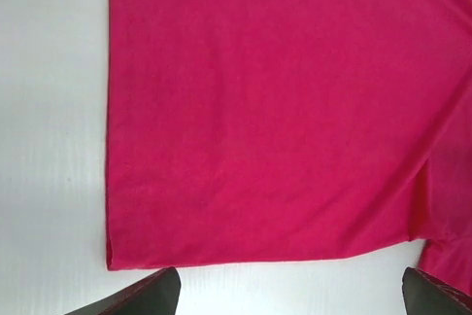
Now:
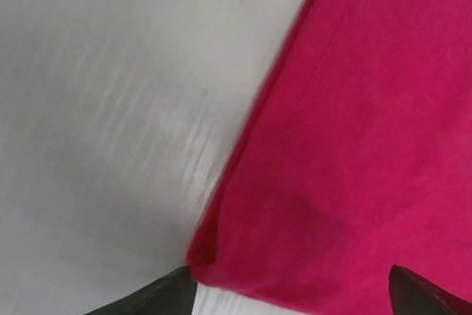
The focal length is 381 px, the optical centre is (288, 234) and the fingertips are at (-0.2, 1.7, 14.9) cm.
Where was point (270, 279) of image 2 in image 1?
[153, 256]
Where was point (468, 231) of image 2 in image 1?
[271, 187]
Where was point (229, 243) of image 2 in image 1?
[119, 246]
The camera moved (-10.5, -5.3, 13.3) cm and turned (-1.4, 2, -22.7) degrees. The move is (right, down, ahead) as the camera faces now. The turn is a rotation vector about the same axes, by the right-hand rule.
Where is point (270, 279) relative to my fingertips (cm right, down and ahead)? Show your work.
Match in image 1: (153, 256)
Lens distortion: small
Without the rotation = (153, 256) rotated by (1.4, -2, 22.7) degrees = (142, 190)
Parallax in x = 142 − 270 = -128 px
Pixels from centre = 142 − 288 = -146 px
Depth = (focal length × move right − pixels from centre × move ahead) / parallax = (381 × (-10.5) − (-146) × 13.3) / (-128) = (-4000.5 − (-1941.8)) / (-128) = -2058.7 / (-128) = 16.1 cm
Right of the camera = (x − centre x) × depth / focal length = (270 − 288) × 16.1 / 381 = -0.8 cm
Down from the camera = (y − centre y) × depth / focal length = (279 − 234) × 16.1 / 381 = 1.9 cm
From the fingertips = (right, down, depth) − fingertips = (-0.8, 1.9, 16.1) − (-0.2, 1.7, 14.9) = (-0.6, 0.2, 1.2) cm
Between the fingers? maybe
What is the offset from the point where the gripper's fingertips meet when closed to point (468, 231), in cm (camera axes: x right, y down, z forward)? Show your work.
Match in image 1: (271, 187)
Lens distortion: small
Without the rotation = (271, 187) rotated by (1.4, -2, 22.7) degrees = (279, 172)
Parallax in x = 279 − 468 = -189 px
Pixels from centre = 279 − 288 = -9 px
Depth = (focal length × move right − pixels from centre × move ahead) / parallax = (381 × (-10.5) − (-9) × 13.3) / (-189) = (-4000.5 − (-119.7)) / (-189) = -3880.8 / (-189) = 20.5 cm
Right of the camera = (x − centre x) × depth / focal length = (468 − 288) × 20.5 / 381 = 9.7 cm
Down from the camera = (y − centre y) × depth / focal length = (231 − 234) × 20.5 / 381 = -0.2 cm
From the fingertips = (right, down, depth) − fingertips = (9.7, -0.2, 20.5) − (-0.2, 1.7, 14.9) = (9.9, -1.9, 5.6) cm
Between the fingers? no
